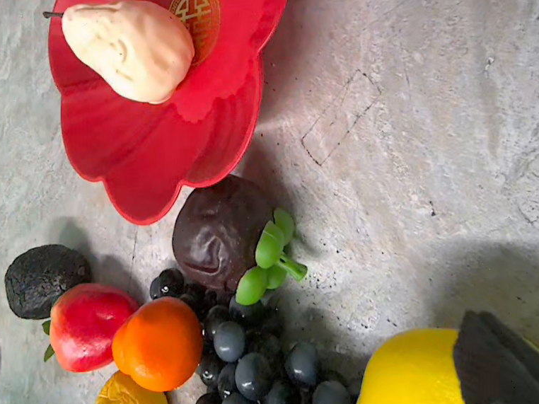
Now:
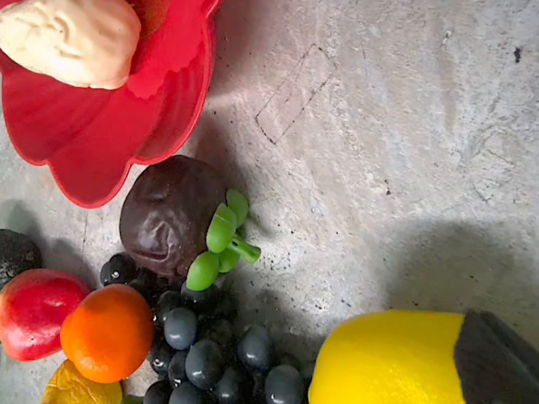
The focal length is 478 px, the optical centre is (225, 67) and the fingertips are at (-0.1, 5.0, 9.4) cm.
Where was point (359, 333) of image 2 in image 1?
[404, 347]
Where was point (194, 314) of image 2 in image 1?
[242, 328]
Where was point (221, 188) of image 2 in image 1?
[269, 206]
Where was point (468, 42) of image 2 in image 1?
[510, 68]
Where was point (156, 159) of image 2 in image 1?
[205, 182]
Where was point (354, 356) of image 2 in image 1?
[401, 368]
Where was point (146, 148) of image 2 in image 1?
[196, 170]
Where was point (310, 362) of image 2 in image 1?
[356, 380]
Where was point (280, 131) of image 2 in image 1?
[325, 153]
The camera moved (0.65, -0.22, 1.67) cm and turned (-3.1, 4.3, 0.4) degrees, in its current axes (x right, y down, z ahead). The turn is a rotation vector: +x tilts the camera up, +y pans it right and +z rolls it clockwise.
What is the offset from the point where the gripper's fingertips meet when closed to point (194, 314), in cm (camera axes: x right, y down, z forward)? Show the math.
Same point in image 1: (242, 328)
Lens distortion: small
With the camera's turn undone = (242, 328) rotated by (3.1, -4.3, -0.4) degrees = (208, 295)
Parallax in y = 295 − 314 = -19 px
Pixels from centre = 295 − 67 = 228 px
Depth = (focal length × move down − pixels from centre × move ahead) ÷ parallax = (478 × (-0.22) − 228 × 1.67) ÷ (-19) = (-105.16 − 380.76) ÷ (-19) = -485.92 ÷ (-19) = 25.6 cm
Right of the camera ≈ -1.7 cm
Down from the camera ≈ 12.4 cm
Offset = (right, down, depth) − fingertips = (-1.7, 12.4, 25.6) − (-0.1, 5.0, 9.4) = (-1.6, 7.4, 16.2) cm
If I closed now, would that point be between the fingertips? no
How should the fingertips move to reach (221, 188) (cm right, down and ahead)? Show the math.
Same point in image 1: (269, 206)
Lens distortion: small
With the camera's turn undone = (269, 206) rotated by (3.1, -4.3, -0.4) degrees = (233, 178)
Parallax in x = 233 − 221 = 12 px
Pixels from centre = 233 − 225 = 8 px
Depth = (focal length × move right − pixels from centre × move ahead) ÷ parallax = (478 × 0.65 − 8 × 1.67) ÷ 12 = (310.7 − 13.36) ÷ 12 = 297.34 ÷ 12 = 24.8 cm
Right of the camera ≈ -0.2 cm
Down from the camera ≈ 5.9 cm
Offset = (right, down, depth) − fingertips = (-0.2, 5.9, 24.8) − (-0.1, 5.0, 9.4) = (-0.1, 0.9, 15.4) cm
If I closed now, would that point be between the fingertips? no
